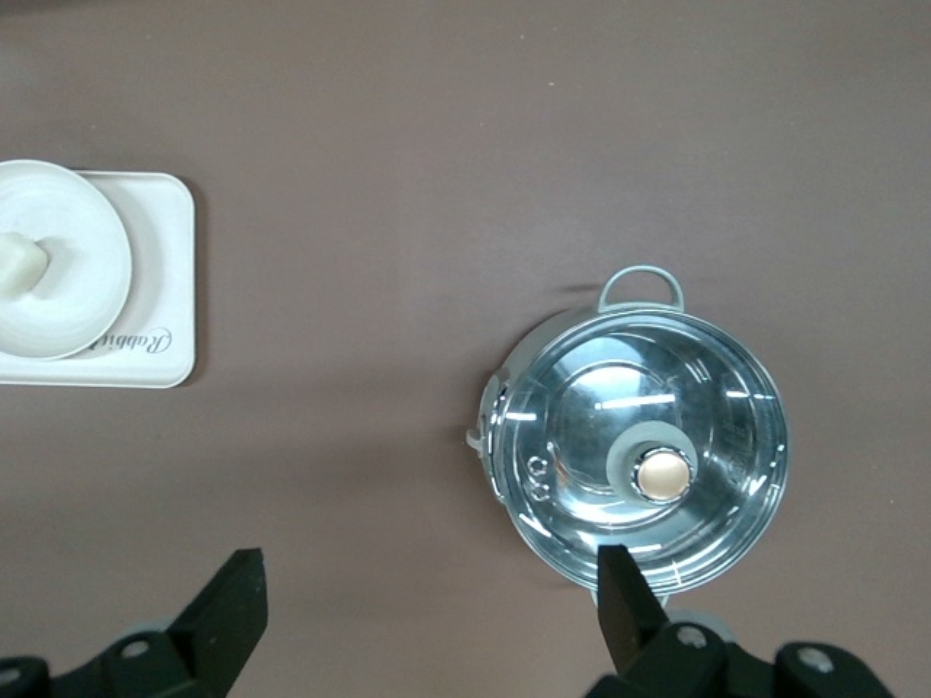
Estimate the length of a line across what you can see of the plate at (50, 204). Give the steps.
True size ≈ 19.0 cm
Edges: (66, 169), (66, 355)
Apparent size = 355 - 169 = 186 px
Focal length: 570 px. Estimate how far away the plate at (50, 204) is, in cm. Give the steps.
Distance from the camera = focal length * true size / apparent size = 570 * 19.0 / 186 = 58.2 cm
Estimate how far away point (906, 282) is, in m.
0.579
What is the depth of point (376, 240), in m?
0.577
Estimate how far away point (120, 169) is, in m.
0.572
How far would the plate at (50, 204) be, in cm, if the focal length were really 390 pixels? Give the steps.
Distance from the camera = focal length * true size / apparent size = 390 * 19.0 / 186 = 39.8 cm
